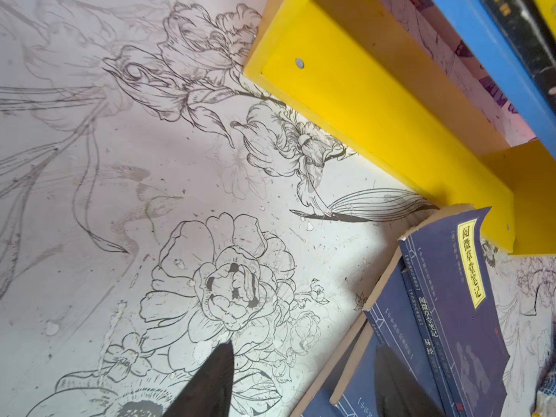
Would turning the camera right reduce the error in centring the yellow label at (467, 250)?
Answer: yes
If this photo were rotated 360 degrees, which side would the yellow label at (467, 250) be on, left or right?
Answer: right
